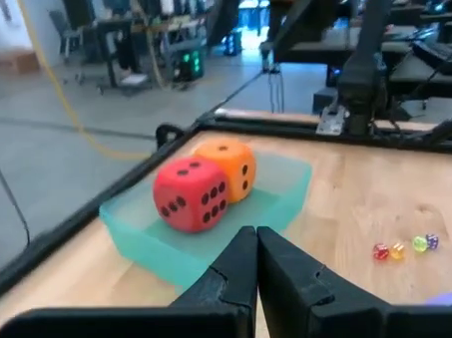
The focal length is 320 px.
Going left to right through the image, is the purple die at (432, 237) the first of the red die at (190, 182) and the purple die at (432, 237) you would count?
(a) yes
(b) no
(b)

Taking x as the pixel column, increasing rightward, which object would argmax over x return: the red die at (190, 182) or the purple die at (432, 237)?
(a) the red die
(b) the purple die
(b)

